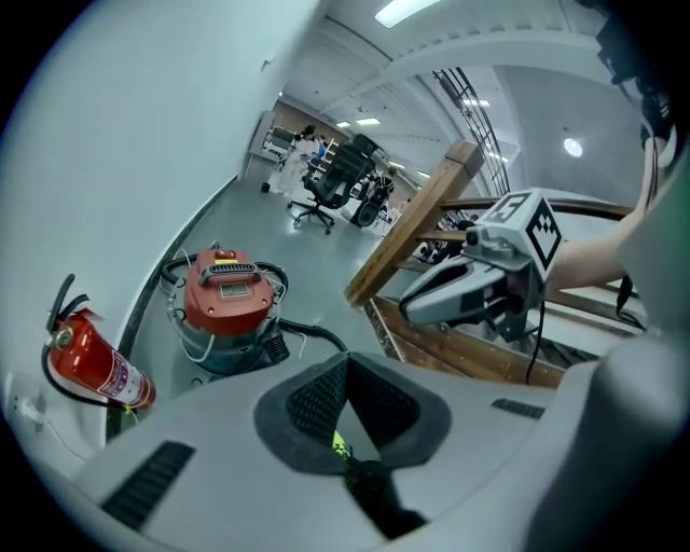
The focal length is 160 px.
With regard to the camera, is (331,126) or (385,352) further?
(331,126)

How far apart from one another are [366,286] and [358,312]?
232 millimetres

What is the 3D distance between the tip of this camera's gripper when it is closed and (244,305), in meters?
0.31

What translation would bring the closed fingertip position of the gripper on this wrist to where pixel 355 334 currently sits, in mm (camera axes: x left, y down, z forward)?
(-65, 342, 920)

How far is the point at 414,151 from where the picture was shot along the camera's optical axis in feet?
12.25

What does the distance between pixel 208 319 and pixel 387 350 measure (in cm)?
105.0

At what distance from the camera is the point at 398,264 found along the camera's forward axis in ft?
3.30

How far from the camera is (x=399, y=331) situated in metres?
1.00

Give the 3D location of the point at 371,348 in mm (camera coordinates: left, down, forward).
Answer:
(-180, 488, 1008)

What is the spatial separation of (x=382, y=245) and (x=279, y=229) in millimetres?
1050

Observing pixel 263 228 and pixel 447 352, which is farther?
pixel 263 228

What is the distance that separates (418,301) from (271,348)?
13.60 inches

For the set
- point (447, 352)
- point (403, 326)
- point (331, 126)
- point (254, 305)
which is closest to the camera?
point (254, 305)

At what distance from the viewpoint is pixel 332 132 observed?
461.6 cm

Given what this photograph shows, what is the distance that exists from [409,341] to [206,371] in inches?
39.98

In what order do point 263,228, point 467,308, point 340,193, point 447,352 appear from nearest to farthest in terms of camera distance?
1. point 467,308
2. point 447,352
3. point 263,228
4. point 340,193

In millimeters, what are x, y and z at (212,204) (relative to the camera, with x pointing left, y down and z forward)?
(1217, -656, 1200)

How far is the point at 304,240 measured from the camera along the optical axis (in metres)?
1.61

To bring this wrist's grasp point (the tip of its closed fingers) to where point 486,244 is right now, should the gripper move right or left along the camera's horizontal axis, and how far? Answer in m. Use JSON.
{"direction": "right", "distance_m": 0.146}

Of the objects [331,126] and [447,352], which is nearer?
[447,352]

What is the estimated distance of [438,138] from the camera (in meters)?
2.60

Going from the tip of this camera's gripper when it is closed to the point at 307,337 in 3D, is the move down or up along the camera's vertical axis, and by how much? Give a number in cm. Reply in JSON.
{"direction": "down", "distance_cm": 28.6}

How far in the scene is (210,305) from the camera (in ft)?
0.90

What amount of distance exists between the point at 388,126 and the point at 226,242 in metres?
4.80

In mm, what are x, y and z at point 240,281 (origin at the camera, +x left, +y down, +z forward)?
(254, 18, 363)

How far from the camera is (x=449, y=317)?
0.442 ft

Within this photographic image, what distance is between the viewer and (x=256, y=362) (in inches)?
20.58
